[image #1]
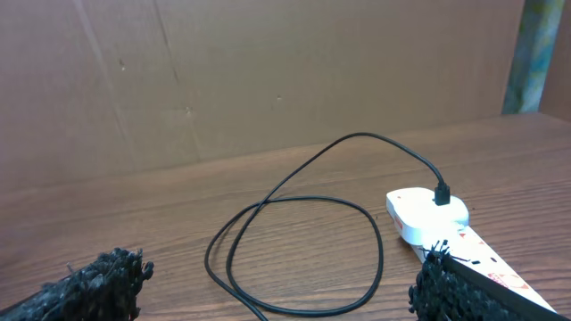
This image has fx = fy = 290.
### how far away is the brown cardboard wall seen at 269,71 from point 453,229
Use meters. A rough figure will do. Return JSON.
{"result_m": 0.42}

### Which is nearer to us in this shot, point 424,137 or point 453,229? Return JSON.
{"result": "point 453,229"}

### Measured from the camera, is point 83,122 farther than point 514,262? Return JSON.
{"result": true}

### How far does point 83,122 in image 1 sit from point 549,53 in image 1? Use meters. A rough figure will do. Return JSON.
{"result_m": 0.95}

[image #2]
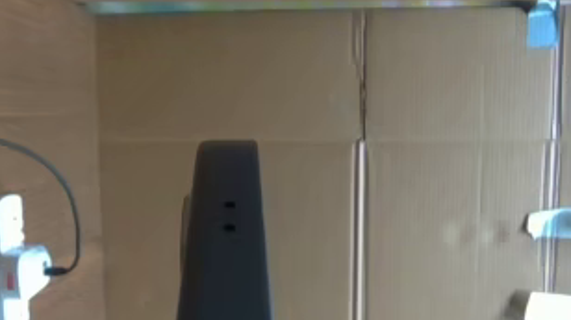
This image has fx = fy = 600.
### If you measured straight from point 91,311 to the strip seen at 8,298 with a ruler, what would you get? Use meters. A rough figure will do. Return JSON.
{"result_m": 0.36}

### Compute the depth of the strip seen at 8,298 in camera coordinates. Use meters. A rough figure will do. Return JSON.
{"result_m": 0.60}

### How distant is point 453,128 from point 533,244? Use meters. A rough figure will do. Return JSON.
{"result_m": 0.23}

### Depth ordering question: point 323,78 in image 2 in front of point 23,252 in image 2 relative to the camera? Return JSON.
{"result": false}

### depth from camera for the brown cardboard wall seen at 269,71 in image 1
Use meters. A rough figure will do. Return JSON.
{"result_m": 0.57}

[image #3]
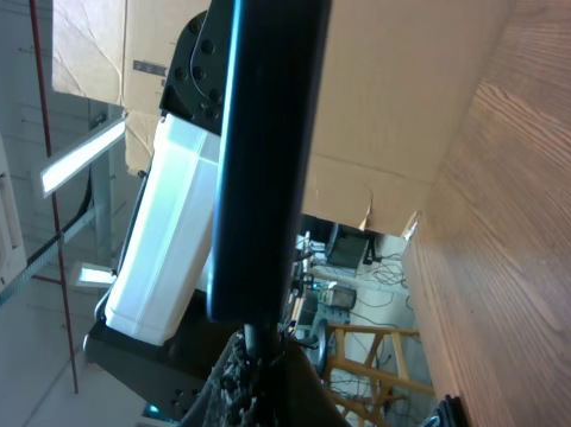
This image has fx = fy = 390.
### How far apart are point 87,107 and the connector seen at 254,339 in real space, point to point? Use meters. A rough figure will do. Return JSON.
{"result_m": 4.13}

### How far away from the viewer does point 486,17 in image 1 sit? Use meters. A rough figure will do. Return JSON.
{"result_m": 0.53}

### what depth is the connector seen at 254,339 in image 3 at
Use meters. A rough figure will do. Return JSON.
{"result_m": 0.07}

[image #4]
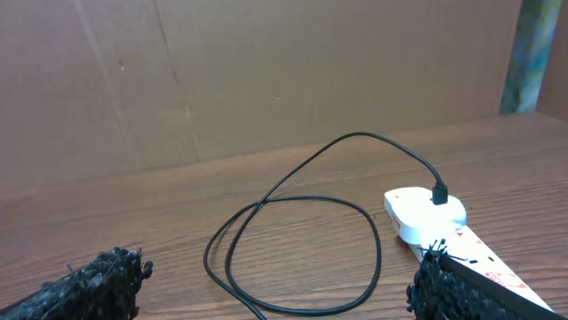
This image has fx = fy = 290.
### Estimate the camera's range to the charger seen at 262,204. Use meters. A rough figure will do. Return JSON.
{"result_m": 0.48}

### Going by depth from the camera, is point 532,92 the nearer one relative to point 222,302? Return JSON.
{"result": false}

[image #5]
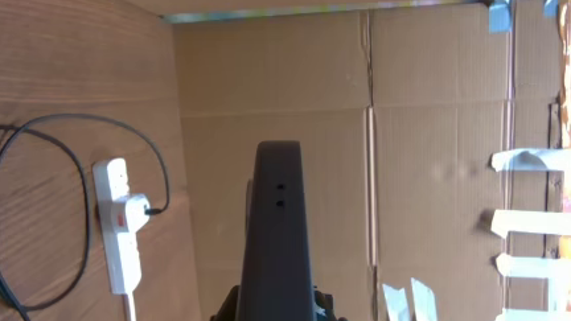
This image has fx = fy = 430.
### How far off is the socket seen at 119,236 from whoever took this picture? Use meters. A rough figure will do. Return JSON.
{"result_m": 0.64}

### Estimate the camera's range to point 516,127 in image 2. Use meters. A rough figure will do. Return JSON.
{"result_m": 0.99}

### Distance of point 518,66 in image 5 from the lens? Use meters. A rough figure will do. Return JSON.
{"result_m": 0.93}

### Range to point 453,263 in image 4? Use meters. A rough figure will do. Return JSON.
{"result_m": 0.08}

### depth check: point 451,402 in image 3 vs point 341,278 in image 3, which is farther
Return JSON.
{"result": "point 341,278 in image 3"}

